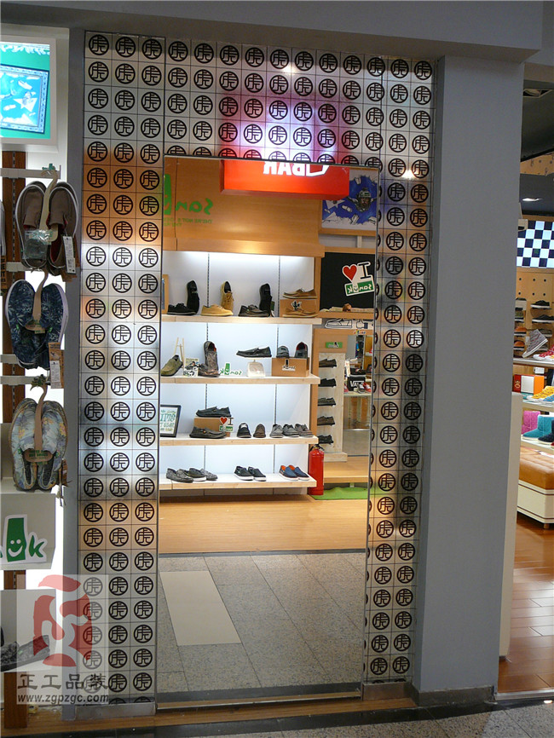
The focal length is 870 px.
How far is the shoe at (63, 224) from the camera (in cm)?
293.0
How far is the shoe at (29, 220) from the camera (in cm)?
293.0
